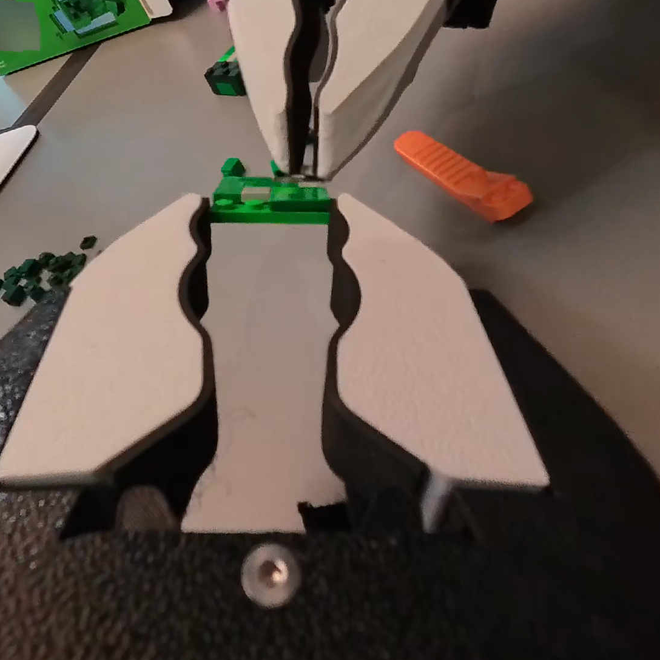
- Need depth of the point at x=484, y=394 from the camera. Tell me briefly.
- The depth is 80mm.
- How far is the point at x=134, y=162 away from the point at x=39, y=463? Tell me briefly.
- roughly 294mm
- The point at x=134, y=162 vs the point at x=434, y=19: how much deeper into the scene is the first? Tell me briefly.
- Depth difference is 190mm.
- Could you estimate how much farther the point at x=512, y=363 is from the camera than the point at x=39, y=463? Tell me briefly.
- 22mm, approximately.
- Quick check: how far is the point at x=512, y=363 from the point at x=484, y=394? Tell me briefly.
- Looks like 9mm.
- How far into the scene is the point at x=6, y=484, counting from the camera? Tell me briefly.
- Its depth is about 61mm.
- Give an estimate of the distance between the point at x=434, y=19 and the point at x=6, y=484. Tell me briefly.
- 132mm or so.
